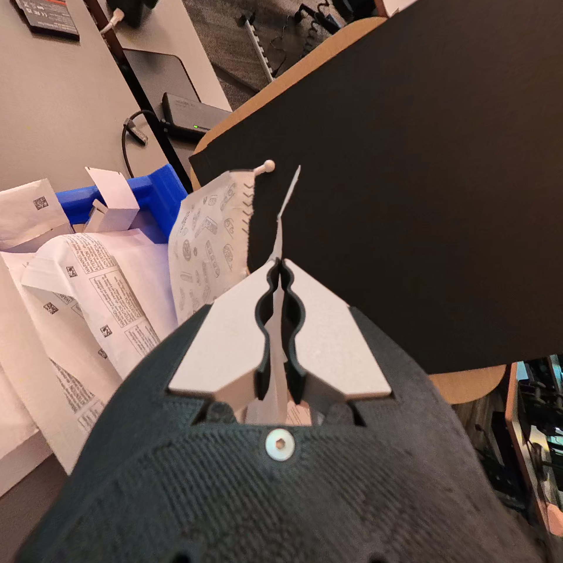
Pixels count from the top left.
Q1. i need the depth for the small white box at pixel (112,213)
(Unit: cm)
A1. About 27.0 centimeters.

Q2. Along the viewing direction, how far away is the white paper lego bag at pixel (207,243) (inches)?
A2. I'd estimate 7.2 inches.

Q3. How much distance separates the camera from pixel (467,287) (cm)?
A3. It's roughly 19.9 centimeters from the lens.

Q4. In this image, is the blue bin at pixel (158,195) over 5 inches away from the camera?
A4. Yep

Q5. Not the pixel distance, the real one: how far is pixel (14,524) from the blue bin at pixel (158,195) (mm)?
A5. They're about 382 millimeters apart.

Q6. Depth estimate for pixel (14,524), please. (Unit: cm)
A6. 23.5 centimeters.

